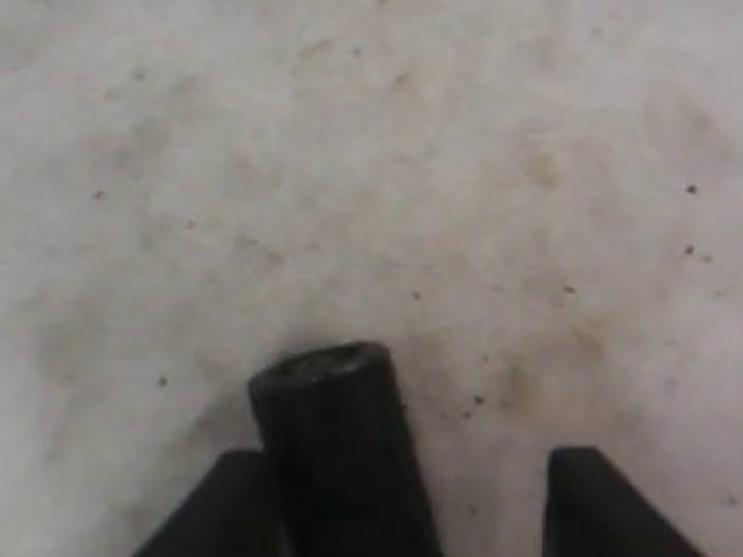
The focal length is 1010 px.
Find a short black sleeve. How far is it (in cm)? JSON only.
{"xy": [348, 493], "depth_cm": 11.5}
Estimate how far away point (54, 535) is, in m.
0.125
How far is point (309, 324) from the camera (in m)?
0.130
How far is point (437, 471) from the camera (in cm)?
13.4
